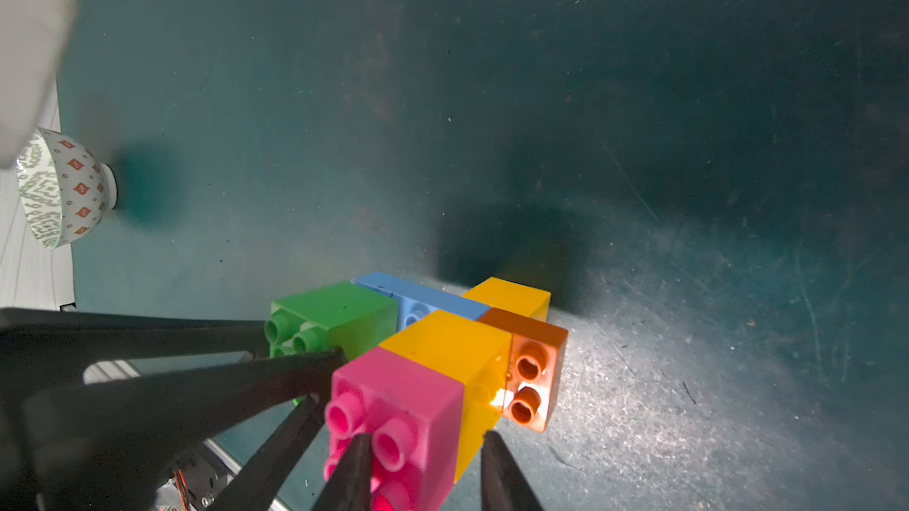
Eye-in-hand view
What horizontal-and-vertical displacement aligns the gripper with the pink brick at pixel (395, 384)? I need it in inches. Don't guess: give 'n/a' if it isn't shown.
0.2 in left; 0.6 in up
